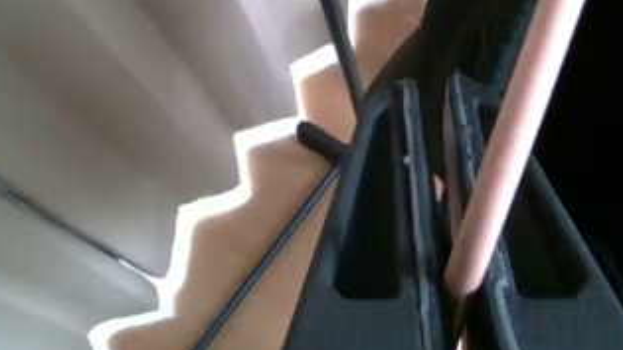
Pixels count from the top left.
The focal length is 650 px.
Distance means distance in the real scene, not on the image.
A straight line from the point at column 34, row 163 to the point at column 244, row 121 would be 438 millimetres long.
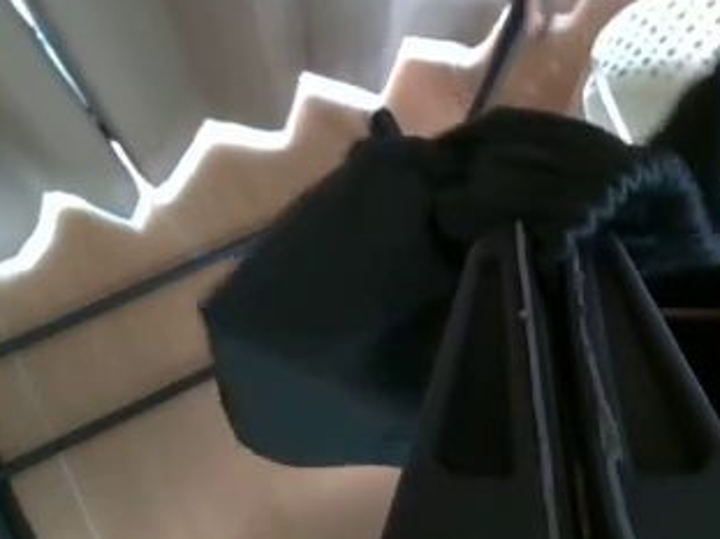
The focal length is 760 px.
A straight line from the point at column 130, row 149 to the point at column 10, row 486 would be 508 millimetres long.
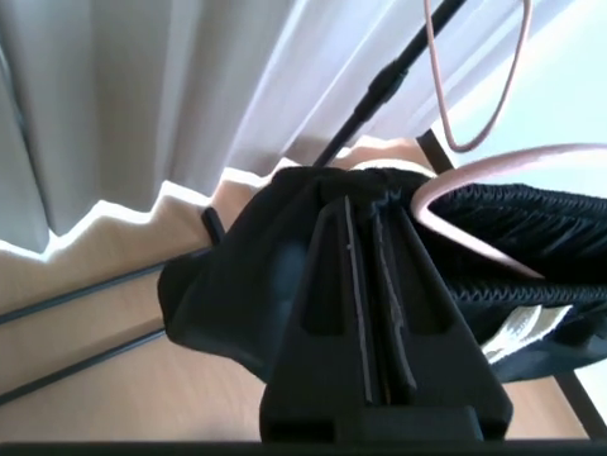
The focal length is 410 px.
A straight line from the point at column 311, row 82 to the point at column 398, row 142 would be 817 millimetres long.
